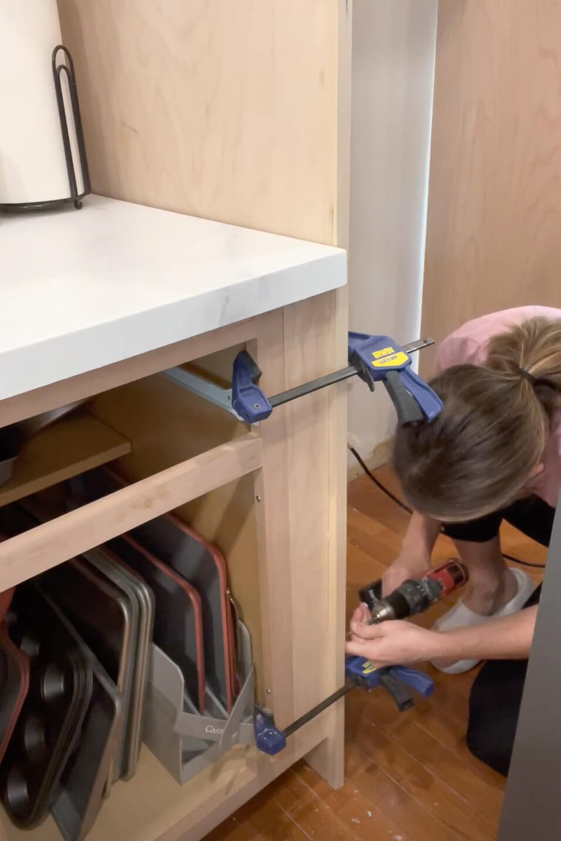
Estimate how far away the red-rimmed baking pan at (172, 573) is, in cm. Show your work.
Endpoints: (84, 473), (232, 707)
Real size ≈ 37.7 cm
Apparent size = √((232 − 84)² + (707 − 473)²) = 277 px
Focal length ≈ 660 px
Depth = focal length × real size / apparent size = 660 × 37.7 / 277 = 89.8 cm
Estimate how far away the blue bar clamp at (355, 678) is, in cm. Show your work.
Endpoints: (253, 737), (428, 676)
Real size ≈ 24.5 cm
Apparent size = √((428 − 253)² + (737 − 676)²) = 185 px
Depth = focal length × real size / apparent size = 660 × 24.5 / 185 = 87.4 cm
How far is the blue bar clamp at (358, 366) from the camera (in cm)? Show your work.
Endpoints: (232, 378), (433, 343)
Real size ≈ 20.7 cm
Apparent size = √((433 − 232)² + (378 − 343)²) = 204 px
Depth = focal length × real size / apparent size = 660 × 20.7 / 204 = 67.0 cm
